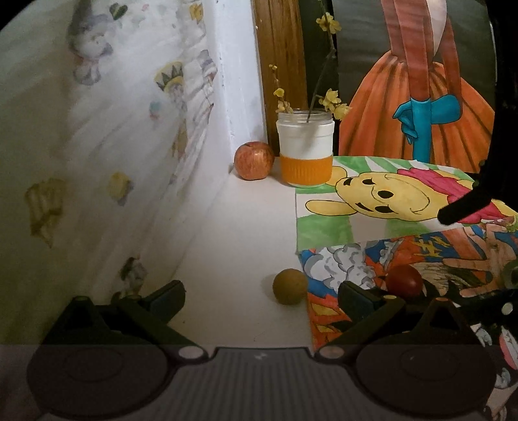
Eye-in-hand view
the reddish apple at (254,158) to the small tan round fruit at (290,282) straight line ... 231 millimetres.
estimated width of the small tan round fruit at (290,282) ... 26 millimetres.
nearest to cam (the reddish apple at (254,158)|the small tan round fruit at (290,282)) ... The small tan round fruit.
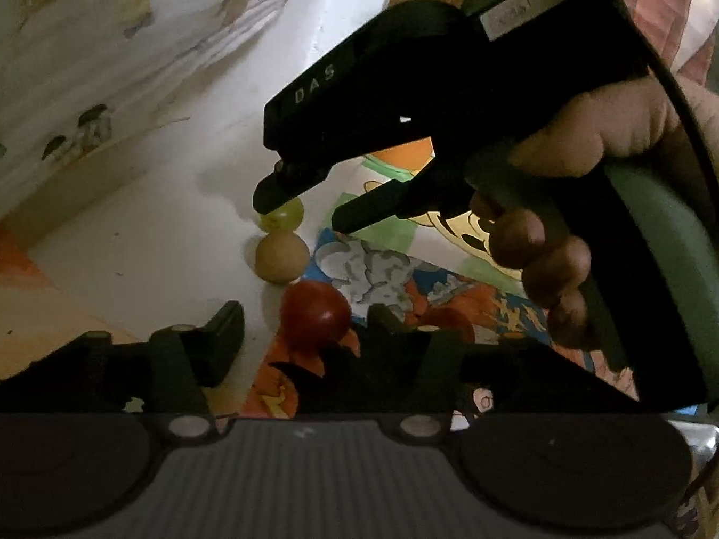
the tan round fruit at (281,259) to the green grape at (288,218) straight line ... 40 millimetres.
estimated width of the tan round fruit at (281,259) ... 26 millimetres.
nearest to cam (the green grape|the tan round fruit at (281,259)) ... The tan round fruit.
